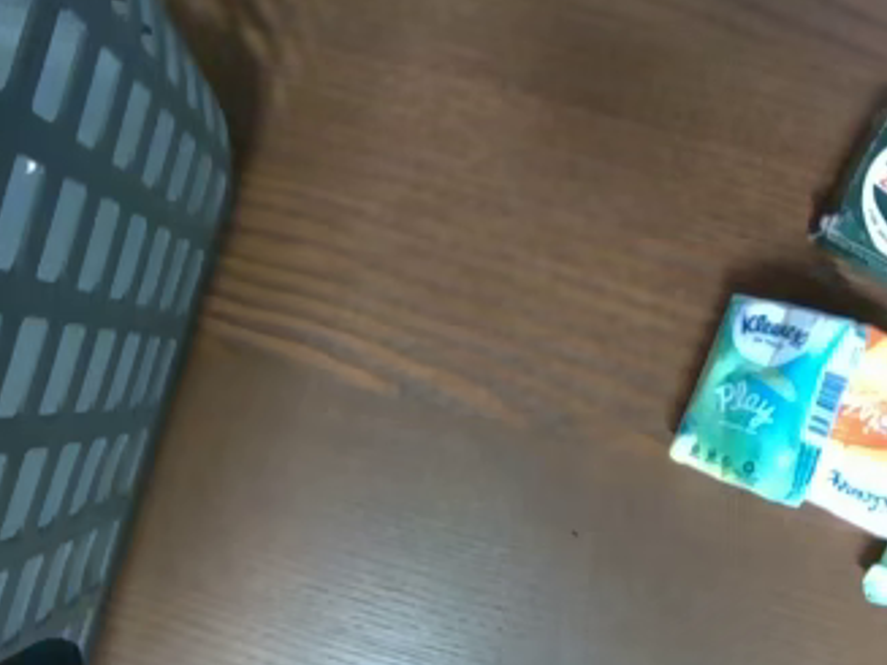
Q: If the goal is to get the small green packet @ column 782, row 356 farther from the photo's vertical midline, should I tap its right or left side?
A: left
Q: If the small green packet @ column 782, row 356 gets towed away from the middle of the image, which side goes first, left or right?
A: right
